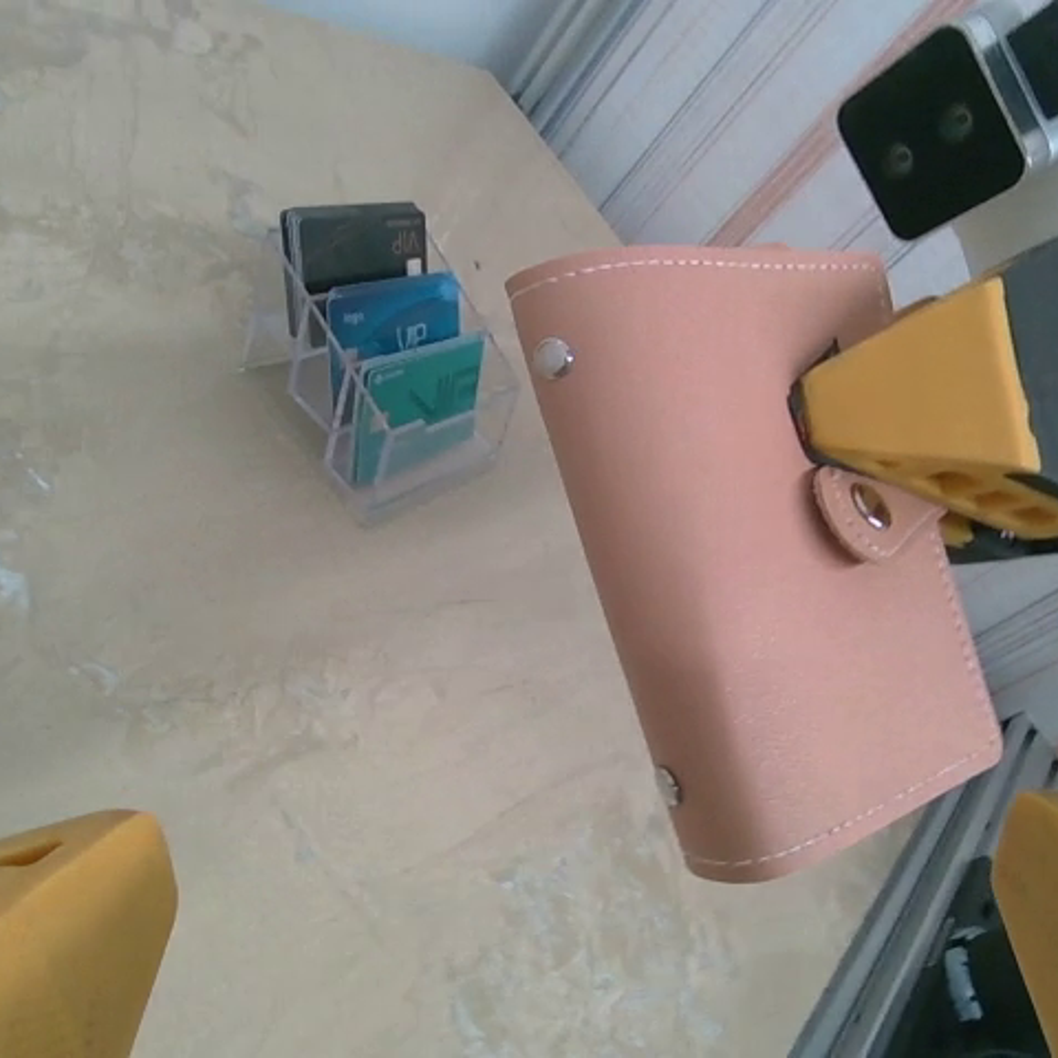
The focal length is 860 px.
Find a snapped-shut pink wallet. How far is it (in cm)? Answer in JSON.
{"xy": [779, 596], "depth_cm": 14.7}
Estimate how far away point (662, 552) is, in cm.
14.0
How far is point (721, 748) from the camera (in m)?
0.14
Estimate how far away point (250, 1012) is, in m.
0.25
